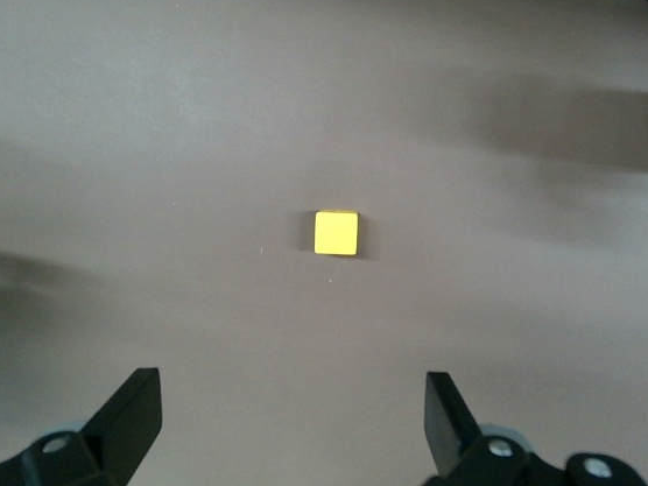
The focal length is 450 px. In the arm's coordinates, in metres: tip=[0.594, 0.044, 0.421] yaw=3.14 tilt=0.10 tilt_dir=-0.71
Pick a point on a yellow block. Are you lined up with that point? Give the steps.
Yellow block: pixel (336, 231)
Spot straight below the gripper: (338, 252)
Gap right in the picture ≈ -0.002 m
Gap up in the picture ≈ 0.026 m
Picture right, in the arm's axes = (cos(yaw), sin(yaw)) = (cos(3.14), sin(3.14)) = (-1.000, 0.002)
Picture up, in the arm's axes = (-sin(yaw), cos(yaw)) = (-0.002, -1.000)
Move = gap right × picture right + gap up × picture up = -0.002 × (-1.000, 0.002) + 0.026 × (-0.002, -1.000) = (0.002, -0.026) m
New position = tip + move = (0.594, 0.044) + (0.002, -0.026) = (0.596, 0.018) m
Length of the move = √(0.002² + (-0.026)²) = 0.026 m
Lined up (within 0.02 m)? 0.026 ≥ 0.02, so no
